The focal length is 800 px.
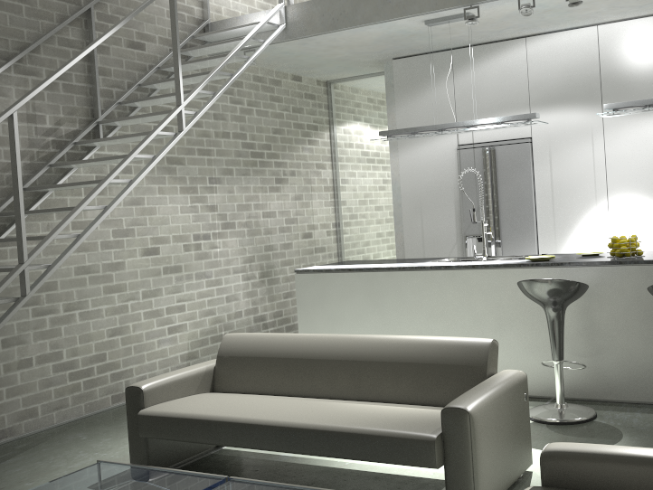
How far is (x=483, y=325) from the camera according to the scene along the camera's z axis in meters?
5.91

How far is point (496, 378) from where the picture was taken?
400 cm

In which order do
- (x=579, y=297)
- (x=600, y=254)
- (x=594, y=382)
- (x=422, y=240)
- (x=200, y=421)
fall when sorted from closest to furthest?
(x=200, y=421) < (x=579, y=297) < (x=594, y=382) < (x=600, y=254) < (x=422, y=240)

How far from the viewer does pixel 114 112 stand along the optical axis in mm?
6604

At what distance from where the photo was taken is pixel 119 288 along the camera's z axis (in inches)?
260

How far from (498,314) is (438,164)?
8.48 ft

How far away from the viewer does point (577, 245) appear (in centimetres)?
738

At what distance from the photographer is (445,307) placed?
6.06 meters

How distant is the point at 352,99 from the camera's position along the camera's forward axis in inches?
365

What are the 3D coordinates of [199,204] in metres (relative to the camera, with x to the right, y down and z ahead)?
(-1.17, -0.37, 7.45)

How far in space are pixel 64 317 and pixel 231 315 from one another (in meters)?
1.96

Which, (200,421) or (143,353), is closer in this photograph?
(200,421)

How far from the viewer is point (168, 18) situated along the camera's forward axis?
283 inches

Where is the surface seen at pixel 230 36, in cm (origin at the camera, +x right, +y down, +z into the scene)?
(-88, -191, 737)

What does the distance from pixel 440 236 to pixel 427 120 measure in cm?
118

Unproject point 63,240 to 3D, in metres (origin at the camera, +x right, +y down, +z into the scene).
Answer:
(-1.97, -0.04, 6.14)

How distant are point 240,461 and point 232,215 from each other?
3.47 metres

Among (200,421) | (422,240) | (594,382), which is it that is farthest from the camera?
(422,240)

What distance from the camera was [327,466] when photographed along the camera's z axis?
4.55 m

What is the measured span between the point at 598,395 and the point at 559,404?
0.48 meters

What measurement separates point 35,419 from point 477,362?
3399 millimetres

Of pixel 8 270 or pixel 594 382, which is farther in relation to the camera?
pixel 594 382

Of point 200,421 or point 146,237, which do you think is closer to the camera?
point 200,421
